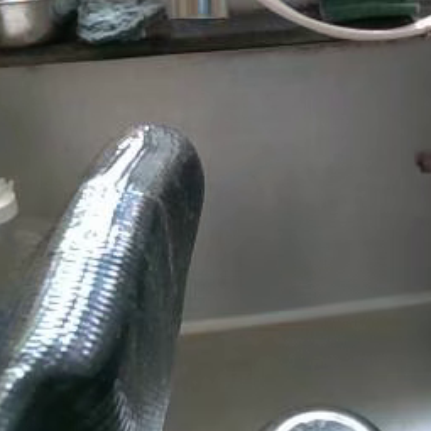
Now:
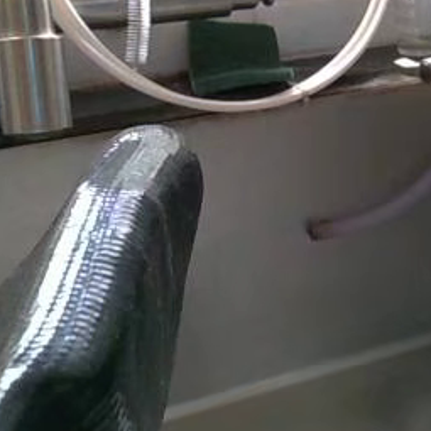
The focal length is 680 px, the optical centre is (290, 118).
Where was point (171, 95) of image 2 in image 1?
[304, 19]
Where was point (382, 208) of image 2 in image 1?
out of view
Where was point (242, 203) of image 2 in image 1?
[358, 130]
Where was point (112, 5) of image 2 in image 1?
out of view
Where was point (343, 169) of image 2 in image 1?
out of view
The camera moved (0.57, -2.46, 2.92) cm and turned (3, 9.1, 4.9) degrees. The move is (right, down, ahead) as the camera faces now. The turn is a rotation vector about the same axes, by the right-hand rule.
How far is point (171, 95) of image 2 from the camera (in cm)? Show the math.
Same point in image 1: (304, 19)
Lens distortion: small
Without the rotation = (304, 19) rotated by (-3, -9.1, -4.9) degrees = (189, 58)
Shift in y = 58 - 95 = -37 px
Pixels from centre = 58 - 118 = -60 px
Depth = (focal length * move down - pixels from centre * move ahead) / shift = (680 * (-2.46) - (-60) * 2.92) / (-37) = (-1672.8 - (-175.2)) / (-37) = -1497.6 / (-37) = 40.5 cm
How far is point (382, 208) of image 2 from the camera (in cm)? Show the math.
Same point in image 1: out of view, so can't triangulate
Depth by eye ≈ 49.5 cm
